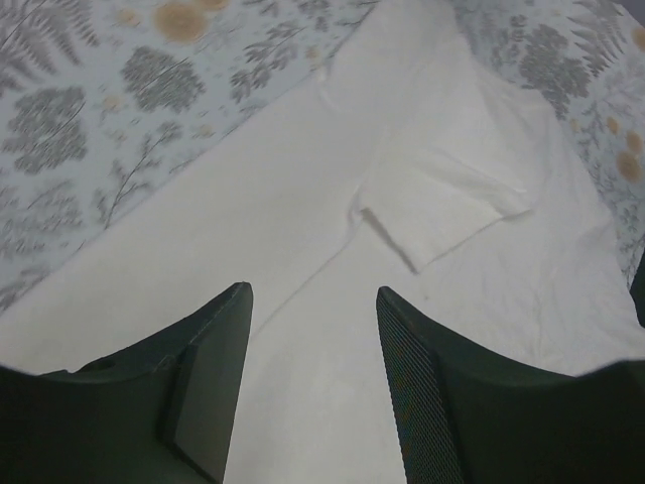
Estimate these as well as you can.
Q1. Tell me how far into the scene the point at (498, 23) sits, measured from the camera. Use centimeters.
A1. approx. 46.0 cm

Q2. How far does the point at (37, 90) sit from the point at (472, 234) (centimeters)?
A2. approx. 38.2 cm

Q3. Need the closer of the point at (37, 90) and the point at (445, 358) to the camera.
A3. the point at (445, 358)

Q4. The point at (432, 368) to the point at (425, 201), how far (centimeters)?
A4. approx. 31.4 cm

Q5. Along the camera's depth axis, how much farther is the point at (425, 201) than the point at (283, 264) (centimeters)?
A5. approx. 5.7 cm

